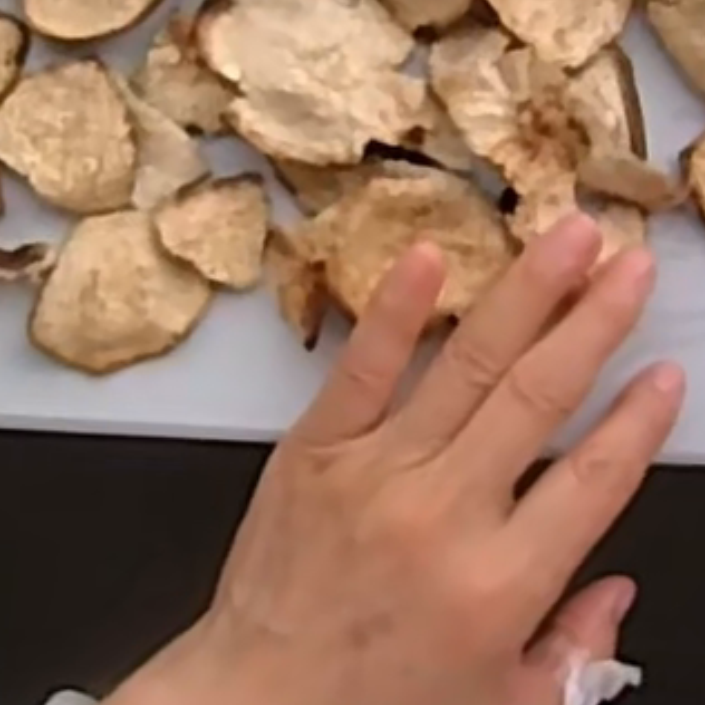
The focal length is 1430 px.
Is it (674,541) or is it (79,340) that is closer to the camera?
(79,340)

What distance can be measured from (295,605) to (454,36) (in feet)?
0.487

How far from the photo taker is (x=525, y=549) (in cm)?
33.0

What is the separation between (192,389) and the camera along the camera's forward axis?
0.371 m

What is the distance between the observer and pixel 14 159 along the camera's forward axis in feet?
1.172

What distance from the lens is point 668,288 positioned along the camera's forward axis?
376 mm

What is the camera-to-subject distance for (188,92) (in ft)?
1.179

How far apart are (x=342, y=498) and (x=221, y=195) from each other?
0.082m

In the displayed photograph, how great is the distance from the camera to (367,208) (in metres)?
0.354

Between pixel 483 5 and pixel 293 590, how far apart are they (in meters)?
0.153

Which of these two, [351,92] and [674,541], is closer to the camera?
[351,92]

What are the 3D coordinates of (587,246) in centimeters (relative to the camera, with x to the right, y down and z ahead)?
(5.7, -2.6, 34.5)

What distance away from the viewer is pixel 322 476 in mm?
352

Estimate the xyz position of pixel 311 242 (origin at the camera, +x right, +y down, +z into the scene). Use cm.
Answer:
(-1.0, -2.7, 35.5)

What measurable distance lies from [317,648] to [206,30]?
15.3 centimetres

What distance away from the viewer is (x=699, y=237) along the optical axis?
0.374 metres

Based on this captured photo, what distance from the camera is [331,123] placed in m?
0.352

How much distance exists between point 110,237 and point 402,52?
0.283 feet

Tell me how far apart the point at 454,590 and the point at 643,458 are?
5.9cm

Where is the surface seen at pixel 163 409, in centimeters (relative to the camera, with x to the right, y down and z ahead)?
(-4.8, 1.5, 37.3)

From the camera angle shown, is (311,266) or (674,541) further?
(674,541)
